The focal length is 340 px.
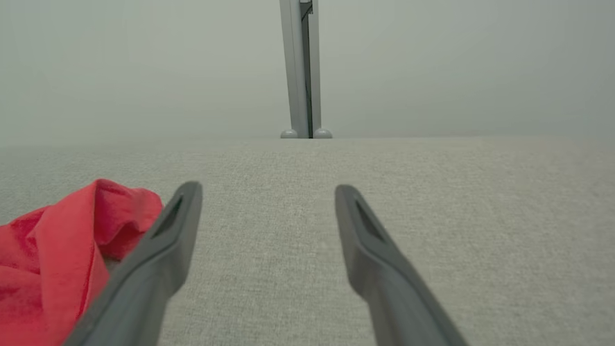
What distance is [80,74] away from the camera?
0.70 m

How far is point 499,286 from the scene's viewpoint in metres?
0.22

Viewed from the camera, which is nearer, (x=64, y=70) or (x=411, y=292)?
(x=411, y=292)

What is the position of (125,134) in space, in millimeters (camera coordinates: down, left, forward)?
(-94, 433, 766)

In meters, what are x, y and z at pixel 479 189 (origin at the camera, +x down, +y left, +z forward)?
(0.014, -0.145, 0.303)

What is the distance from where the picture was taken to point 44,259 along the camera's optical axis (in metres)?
0.17

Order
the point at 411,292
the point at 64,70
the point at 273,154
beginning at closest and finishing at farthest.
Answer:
the point at 411,292, the point at 273,154, the point at 64,70

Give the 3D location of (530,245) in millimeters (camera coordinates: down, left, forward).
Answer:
(50, -151, 244)

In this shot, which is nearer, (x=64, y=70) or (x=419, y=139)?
(x=419, y=139)

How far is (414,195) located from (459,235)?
5.4 centimetres

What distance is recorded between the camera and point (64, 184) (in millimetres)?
346

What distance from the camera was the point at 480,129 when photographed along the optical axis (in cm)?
66.5

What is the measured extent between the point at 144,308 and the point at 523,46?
0.69 metres

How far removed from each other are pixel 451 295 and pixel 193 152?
31.1 cm

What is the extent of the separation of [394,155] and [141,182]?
0.27 m

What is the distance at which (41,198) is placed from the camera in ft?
1.06

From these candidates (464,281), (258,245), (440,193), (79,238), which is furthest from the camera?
(440,193)

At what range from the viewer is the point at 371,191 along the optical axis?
0.30 m

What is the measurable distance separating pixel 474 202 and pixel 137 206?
26.3cm

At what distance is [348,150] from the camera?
14.97 inches

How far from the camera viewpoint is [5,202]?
0.32m

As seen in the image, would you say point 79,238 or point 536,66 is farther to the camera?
point 536,66

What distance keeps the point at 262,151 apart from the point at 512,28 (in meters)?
0.47
